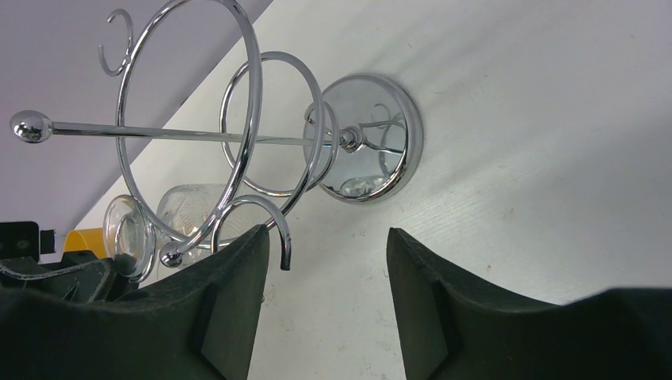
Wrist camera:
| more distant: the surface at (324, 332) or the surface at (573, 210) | surface at (324, 332) |
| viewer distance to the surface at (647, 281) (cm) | 27 |
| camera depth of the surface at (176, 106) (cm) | 59 |
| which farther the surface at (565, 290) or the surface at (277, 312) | surface at (277, 312) |
